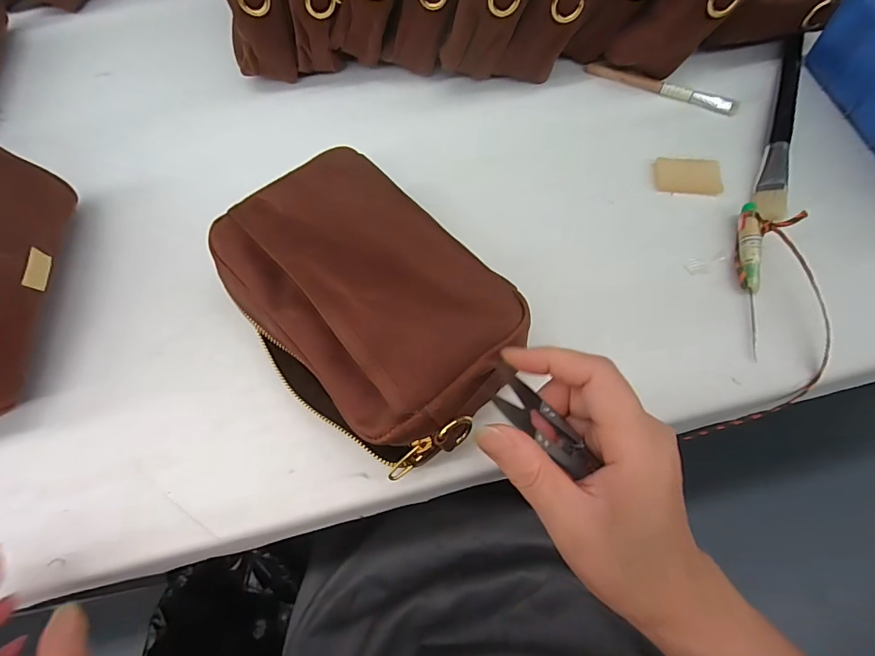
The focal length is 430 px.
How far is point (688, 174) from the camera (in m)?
0.33
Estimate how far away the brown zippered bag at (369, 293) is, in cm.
26.4
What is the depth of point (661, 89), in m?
0.37
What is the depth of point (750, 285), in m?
0.29
